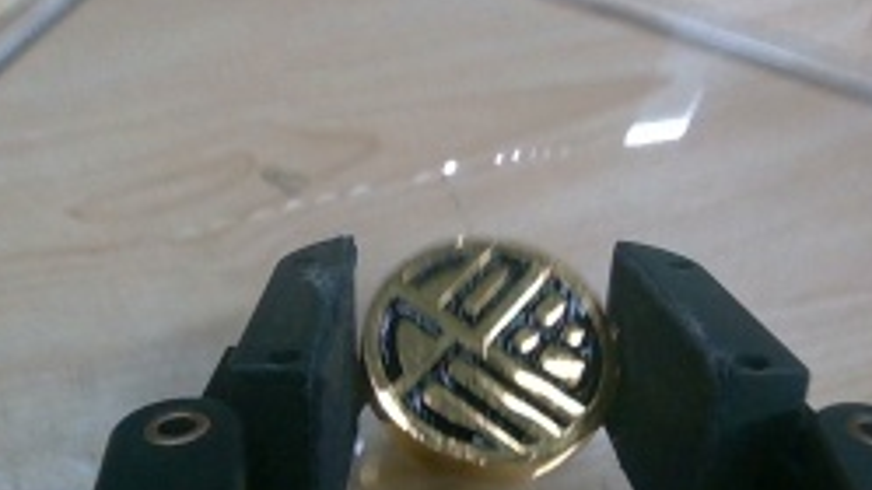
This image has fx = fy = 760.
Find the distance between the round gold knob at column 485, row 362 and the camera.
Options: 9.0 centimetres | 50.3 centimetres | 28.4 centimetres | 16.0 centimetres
9.0 centimetres
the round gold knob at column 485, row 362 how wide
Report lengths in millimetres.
29 millimetres.
